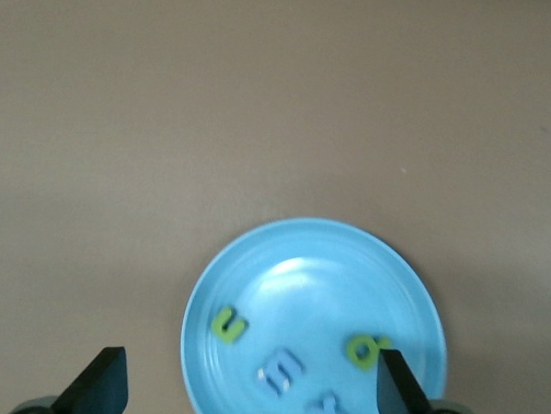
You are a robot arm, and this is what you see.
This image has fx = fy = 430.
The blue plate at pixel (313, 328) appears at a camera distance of 13 inches.
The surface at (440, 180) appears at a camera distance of 13 inches.
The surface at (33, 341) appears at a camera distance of 15 inches.
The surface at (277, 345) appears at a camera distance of 13 inches.
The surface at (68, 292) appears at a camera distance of 15 inches.
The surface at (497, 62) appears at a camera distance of 13 inches.
